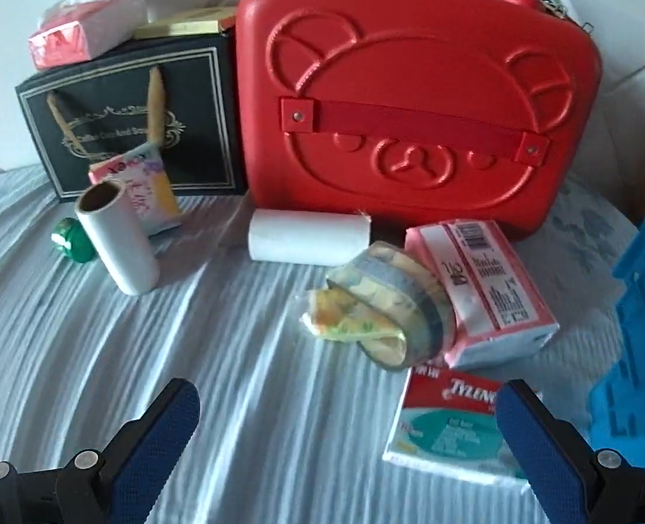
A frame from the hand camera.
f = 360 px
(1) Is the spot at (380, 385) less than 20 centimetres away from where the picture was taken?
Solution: No.
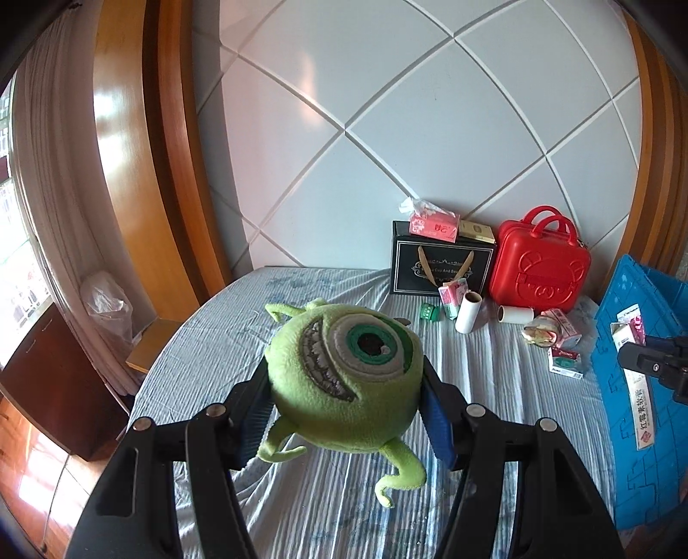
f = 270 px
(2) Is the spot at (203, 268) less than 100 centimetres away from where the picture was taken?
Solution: Yes.
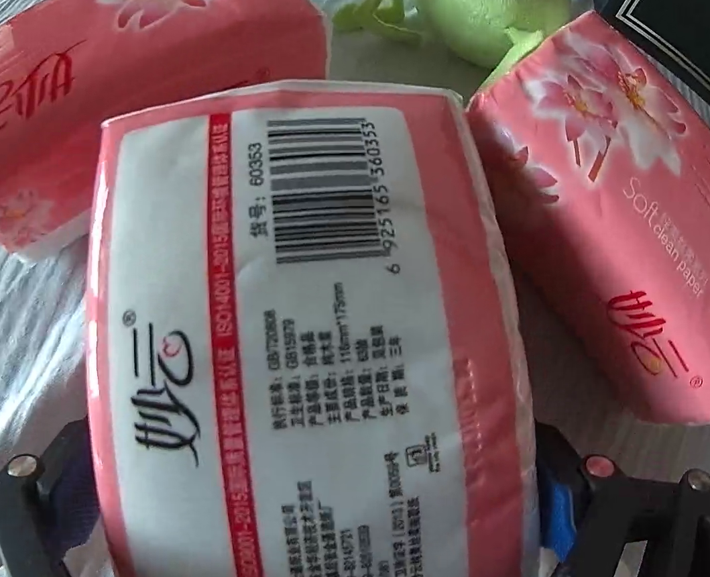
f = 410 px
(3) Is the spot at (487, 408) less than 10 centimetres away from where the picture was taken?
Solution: Yes.
